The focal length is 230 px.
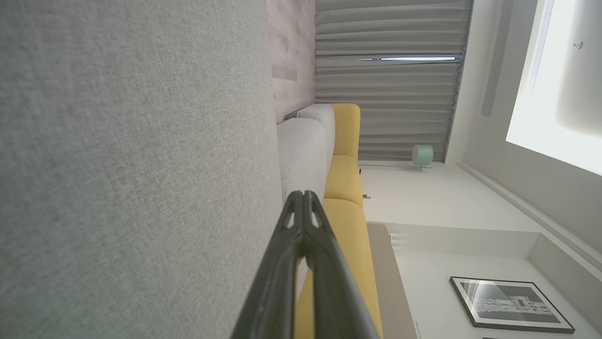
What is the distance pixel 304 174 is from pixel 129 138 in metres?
0.691

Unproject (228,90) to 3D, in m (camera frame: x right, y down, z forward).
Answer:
(-0.067, -0.083, 0.213)

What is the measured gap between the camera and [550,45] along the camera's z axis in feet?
6.764

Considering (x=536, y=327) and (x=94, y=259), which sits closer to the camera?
(x=94, y=259)

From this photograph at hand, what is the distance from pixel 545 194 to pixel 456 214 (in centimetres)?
82.0

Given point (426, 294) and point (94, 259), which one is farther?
point (426, 294)

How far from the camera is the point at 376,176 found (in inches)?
118.28

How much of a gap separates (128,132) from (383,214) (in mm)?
2187

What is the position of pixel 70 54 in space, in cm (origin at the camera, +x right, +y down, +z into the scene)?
(-9.5, -5.1, 8.9)

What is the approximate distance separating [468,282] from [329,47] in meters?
3.173

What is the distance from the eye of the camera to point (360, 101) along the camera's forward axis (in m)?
3.405

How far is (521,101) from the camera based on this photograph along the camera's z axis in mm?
2323

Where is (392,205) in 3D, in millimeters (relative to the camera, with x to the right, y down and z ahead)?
(905, 261, 2275)

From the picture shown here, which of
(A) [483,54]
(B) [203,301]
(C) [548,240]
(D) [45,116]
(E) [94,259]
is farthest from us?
(A) [483,54]

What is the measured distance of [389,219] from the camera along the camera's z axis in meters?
2.038

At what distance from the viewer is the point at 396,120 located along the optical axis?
3.408 meters

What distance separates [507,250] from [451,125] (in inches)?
78.36

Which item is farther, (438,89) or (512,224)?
(438,89)

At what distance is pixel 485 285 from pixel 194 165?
218.6 centimetres

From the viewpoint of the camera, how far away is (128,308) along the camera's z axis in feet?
0.392

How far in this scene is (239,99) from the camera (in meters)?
0.237

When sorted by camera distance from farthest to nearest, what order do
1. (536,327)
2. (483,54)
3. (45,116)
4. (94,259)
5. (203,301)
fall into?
(483,54) → (536,327) → (203,301) → (94,259) → (45,116)

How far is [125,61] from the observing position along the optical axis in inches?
4.43
